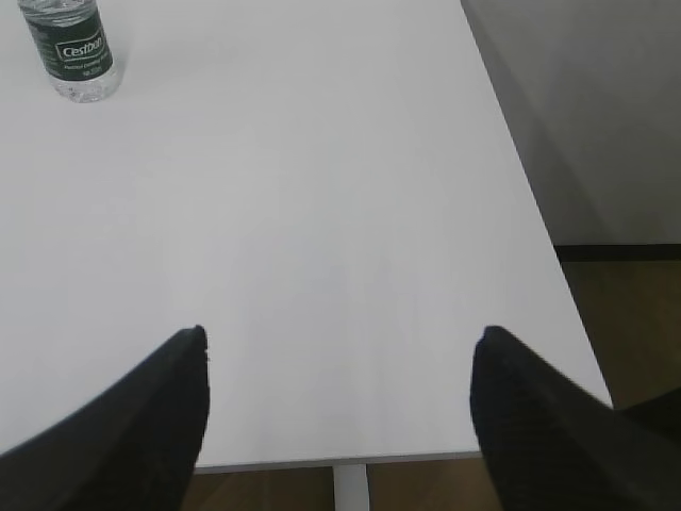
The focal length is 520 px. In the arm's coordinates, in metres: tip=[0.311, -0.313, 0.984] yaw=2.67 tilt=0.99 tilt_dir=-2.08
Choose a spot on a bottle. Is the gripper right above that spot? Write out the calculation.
Bottle: pixel (67, 31)
Where the gripper would land: (305, 483)
Gap right in the picture ≈ -0.200 m
Gap up in the picture ≈ 0.327 m
Picture right, in the arm's axes = (cos(yaw), sin(yaw)) = (cos(2.67), sin(2.67)) = (-0.891, 0.454)
Picture up, in the arm's axes = (-sin(yaw), cos(yaw)) = (-0.454, -0.891)
Move = gap right × picture right + gap up × picture up = -0.200 × (-0.891, 0.454) + 0.327 × (-0.454, -0.891) = (0.030, -0.382) m
Target = tip + move = (0.311, -0.313) + (0.030, -0.382) = (0.341, -0.695) m
Distance to move = √(0.030² + (-0.382)²) = 0.383 m
Lined up (within 0.02 m)? 0.383 ≥ 0.02, so no
